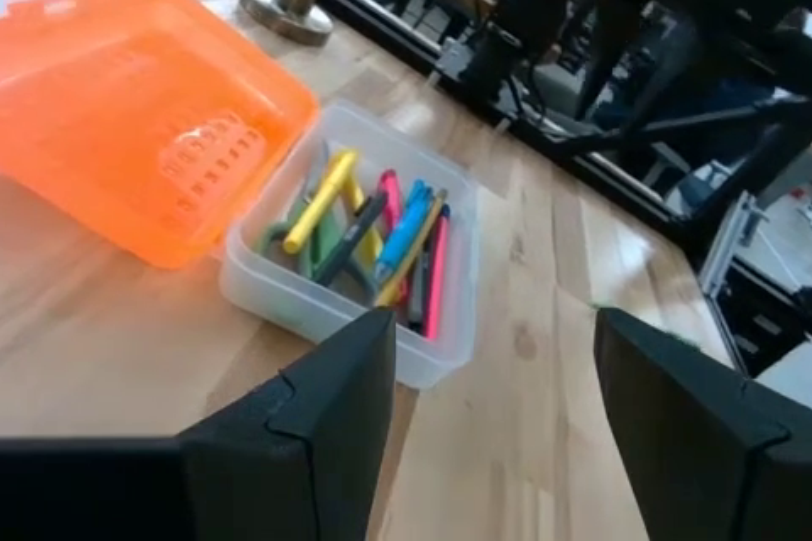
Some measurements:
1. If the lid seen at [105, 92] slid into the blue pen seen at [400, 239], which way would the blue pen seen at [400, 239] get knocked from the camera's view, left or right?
right
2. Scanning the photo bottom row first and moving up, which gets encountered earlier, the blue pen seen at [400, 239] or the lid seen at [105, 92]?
the blue pen
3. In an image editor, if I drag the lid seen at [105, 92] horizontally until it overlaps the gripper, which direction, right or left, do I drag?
right
